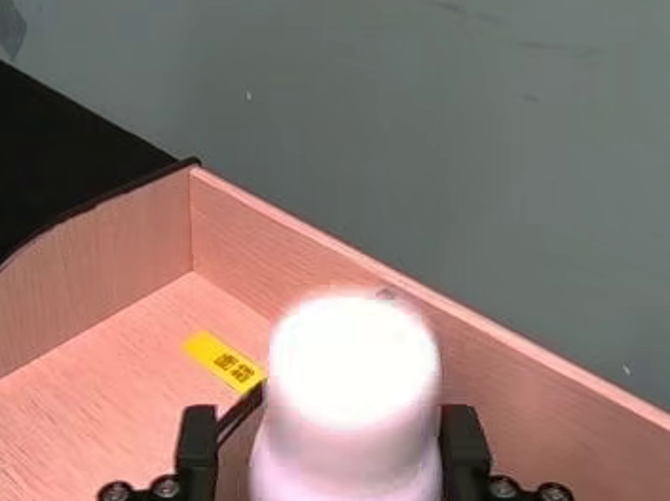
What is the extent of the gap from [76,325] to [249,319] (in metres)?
0.07

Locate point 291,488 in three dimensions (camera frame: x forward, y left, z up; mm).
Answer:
(165, 10, -51)

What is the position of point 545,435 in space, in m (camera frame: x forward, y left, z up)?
(0.244, -0.066, -0.058)

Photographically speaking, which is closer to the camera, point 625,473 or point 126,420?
point 625,473

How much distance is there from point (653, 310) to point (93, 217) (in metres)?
0.28

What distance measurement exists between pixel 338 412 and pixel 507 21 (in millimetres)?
273

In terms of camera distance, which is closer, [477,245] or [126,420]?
[126,420]

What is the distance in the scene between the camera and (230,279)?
1.065 ft

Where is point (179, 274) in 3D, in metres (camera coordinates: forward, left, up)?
(0.335, 0.070, -0.010)

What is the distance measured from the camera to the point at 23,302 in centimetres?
27.3

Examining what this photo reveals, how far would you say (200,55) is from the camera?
53.3 cm

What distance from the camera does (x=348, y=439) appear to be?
155 mm

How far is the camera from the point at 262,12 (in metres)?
0.47

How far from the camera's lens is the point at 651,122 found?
0.34 metres

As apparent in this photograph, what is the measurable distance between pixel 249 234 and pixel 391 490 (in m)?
0.16

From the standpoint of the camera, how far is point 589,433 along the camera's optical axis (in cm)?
23.2

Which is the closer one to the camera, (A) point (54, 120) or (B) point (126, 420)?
(B) point (126, 420)

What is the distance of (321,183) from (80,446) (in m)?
0.28

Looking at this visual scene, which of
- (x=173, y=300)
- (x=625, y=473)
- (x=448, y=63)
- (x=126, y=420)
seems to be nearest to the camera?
(x=625, y=473)

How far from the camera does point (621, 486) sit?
23.3 centimetres

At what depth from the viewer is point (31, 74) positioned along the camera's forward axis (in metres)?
0.71

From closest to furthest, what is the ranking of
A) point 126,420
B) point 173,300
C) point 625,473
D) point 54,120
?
point 625,473, point 126,420, point 173,300, point 54,120

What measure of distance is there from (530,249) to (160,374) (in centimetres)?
22.2
